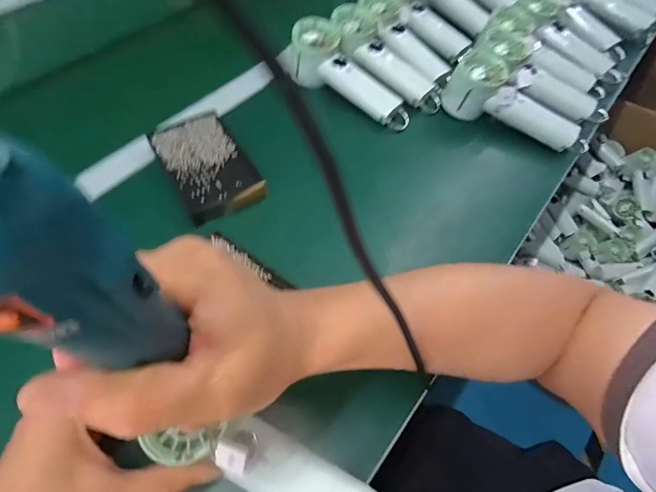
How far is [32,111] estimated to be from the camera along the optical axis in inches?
23.66

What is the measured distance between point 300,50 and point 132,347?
47.9 cm

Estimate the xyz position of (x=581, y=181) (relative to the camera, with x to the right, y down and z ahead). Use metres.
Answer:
(0.724, -0.185, 1.046)

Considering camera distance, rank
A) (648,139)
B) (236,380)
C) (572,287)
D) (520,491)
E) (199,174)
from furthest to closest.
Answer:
(648,139) → (520,491) → (199,174) → (572,287) → (236,380)

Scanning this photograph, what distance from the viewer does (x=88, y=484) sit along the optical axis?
0.212 m

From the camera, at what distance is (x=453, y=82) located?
0.484 m

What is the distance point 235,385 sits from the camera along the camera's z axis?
0.485 ft

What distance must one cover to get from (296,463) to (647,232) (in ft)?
3.837

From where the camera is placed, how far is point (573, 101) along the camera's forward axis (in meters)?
0.506

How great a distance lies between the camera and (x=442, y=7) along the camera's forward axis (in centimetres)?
62.9

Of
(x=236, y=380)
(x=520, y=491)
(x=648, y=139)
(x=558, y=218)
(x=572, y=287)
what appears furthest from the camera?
(x=648, y=139)

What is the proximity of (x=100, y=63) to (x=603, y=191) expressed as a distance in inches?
50.89

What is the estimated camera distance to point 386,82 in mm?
506

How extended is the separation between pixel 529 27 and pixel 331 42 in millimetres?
288

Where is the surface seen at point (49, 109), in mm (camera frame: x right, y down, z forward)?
(-470, -230, 620)

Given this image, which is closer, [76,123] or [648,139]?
[76,123]

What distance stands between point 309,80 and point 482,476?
58.9cm

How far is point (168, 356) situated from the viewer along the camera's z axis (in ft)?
0.453

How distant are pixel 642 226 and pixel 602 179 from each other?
169 millimetres

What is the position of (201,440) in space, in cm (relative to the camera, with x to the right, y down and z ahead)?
(-8.7, 13.4, 25.3)

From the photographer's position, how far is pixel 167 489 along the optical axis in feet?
0.759

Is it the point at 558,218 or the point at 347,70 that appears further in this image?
the point at 558,218

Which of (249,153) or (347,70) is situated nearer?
(347,70)
